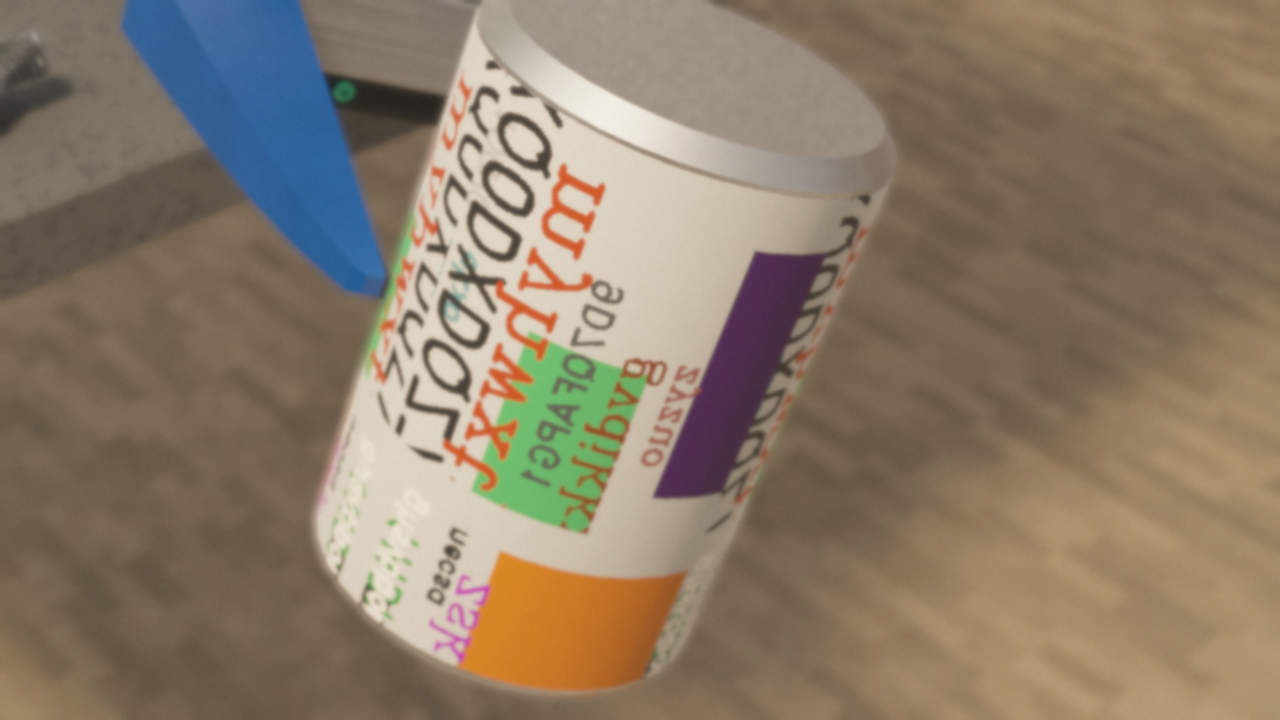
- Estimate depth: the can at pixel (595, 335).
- approximately 30 cm
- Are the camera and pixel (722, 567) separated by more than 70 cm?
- yes
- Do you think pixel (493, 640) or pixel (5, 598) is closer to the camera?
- pixel (493, 640)
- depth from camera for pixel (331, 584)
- approximately 164 cm
